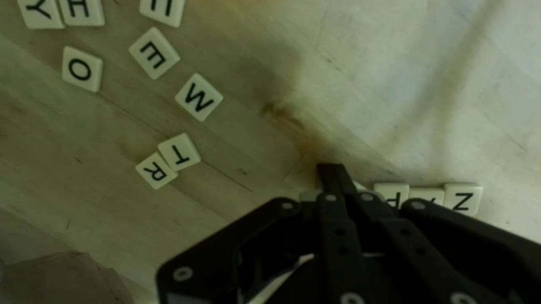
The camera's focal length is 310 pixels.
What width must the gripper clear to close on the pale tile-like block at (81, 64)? 2.1 cm
